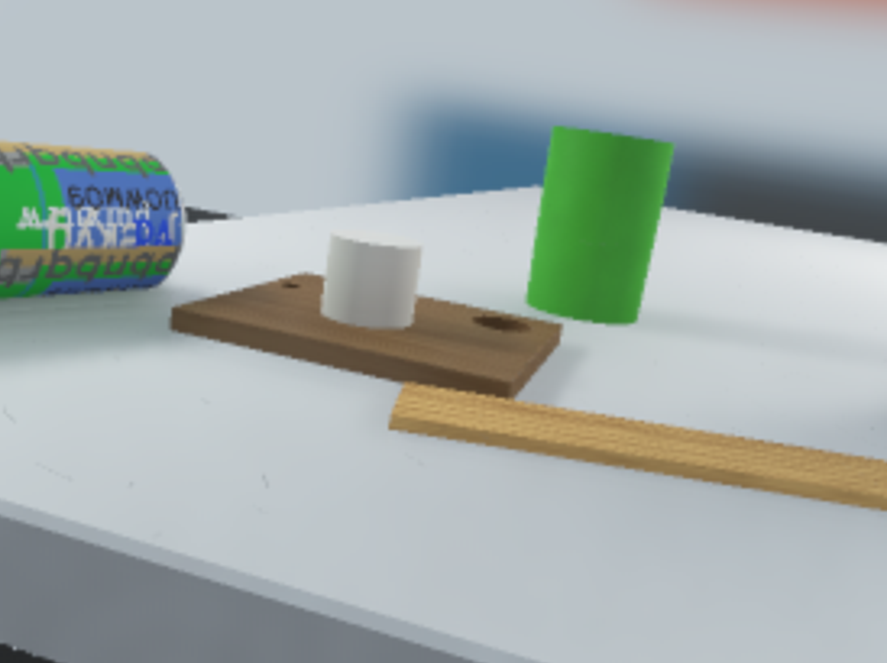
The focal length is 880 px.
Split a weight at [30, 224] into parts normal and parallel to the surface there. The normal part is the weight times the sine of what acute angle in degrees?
7
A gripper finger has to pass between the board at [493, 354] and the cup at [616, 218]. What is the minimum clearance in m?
0.06
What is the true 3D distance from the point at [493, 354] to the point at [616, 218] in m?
0.14
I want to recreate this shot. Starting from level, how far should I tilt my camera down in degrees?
13
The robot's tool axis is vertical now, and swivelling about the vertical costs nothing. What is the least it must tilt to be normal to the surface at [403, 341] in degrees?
2
